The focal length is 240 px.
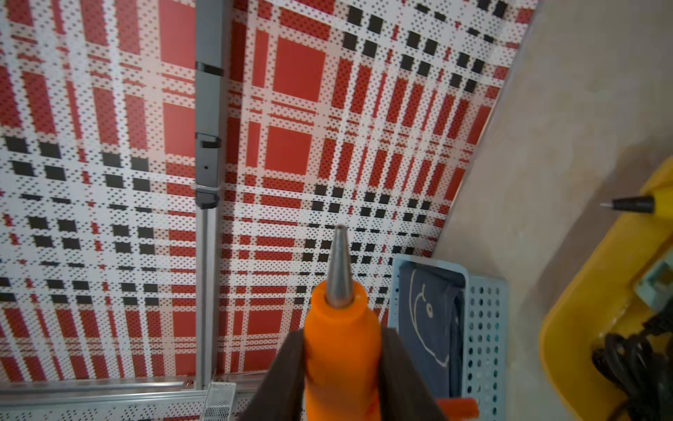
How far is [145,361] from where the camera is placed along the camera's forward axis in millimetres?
491

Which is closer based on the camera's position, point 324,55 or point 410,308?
point 324,55

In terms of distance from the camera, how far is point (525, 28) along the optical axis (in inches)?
15.15

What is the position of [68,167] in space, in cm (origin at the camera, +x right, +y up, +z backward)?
(-38.3, 5.3, -33.2)

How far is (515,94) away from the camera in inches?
14.54

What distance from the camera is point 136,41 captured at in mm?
297

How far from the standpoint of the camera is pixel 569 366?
230mm

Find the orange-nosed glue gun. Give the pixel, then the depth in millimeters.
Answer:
[342, 346], 74 millimeters

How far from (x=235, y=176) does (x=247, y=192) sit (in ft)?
0.105

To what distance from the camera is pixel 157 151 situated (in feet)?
1.141

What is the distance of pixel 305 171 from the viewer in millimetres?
415

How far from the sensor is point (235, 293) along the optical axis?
1.552 ft

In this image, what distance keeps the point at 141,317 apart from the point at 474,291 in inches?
22.86

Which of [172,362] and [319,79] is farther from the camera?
[172,362]

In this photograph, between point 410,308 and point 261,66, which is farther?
point 410,308

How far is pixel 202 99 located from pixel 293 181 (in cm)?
17.1

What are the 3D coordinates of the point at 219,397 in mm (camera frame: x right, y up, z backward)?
(-235, -348, -463)

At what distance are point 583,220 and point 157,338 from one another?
2.347 feet
